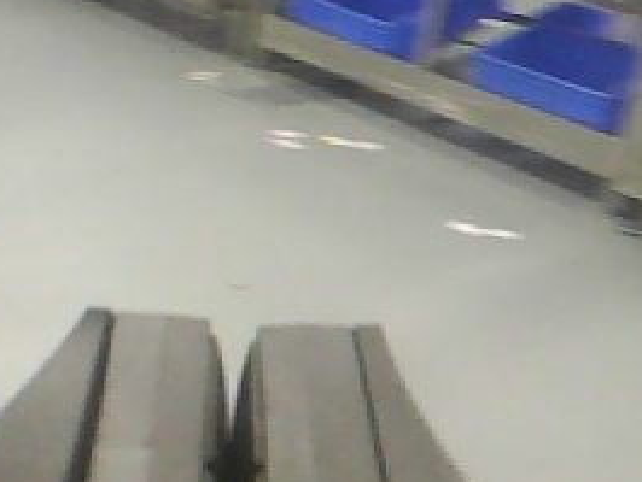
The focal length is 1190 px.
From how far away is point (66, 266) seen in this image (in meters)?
2.06

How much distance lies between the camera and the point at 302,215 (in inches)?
94.83

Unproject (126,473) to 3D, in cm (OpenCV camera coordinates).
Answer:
(-1.5, 1.8, 9.2)

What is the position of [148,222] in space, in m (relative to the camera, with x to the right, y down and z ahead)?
(-0.329, -0.033, 2.262)

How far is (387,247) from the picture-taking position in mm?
2348

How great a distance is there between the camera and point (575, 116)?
290.9 centimetres

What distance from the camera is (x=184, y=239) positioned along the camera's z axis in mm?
2220

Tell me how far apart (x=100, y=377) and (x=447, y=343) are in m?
1.98

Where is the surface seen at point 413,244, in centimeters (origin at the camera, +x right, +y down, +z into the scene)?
(18.1, 0.6, 237.9)

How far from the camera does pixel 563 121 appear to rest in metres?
2.88

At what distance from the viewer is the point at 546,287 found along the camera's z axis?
230.4cm

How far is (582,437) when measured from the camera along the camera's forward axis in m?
1.88

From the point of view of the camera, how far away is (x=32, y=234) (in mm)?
2138
